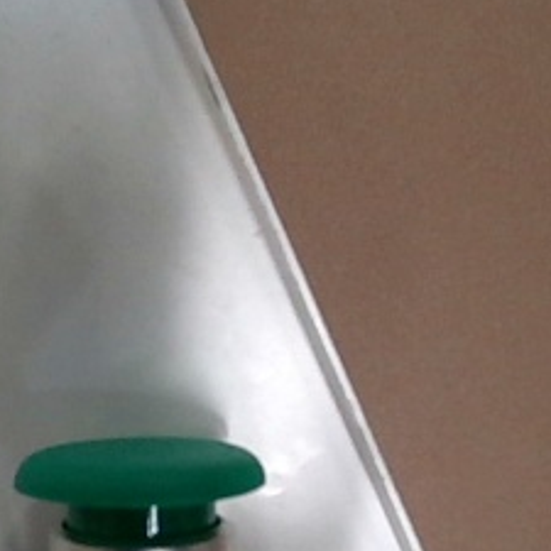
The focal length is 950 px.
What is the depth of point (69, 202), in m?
0.162
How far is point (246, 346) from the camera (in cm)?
16.6
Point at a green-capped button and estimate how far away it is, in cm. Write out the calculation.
Location: (128, 488)
Edges: (20, 491), (251, 491)
Apparent size = 251 - 20 = 231 px
Physical size ≈ 3.4 cm
Distance = focal length · physical size / apparent size = 950 · 3.4 / 231 = 14.0 cm
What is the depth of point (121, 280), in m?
0.164
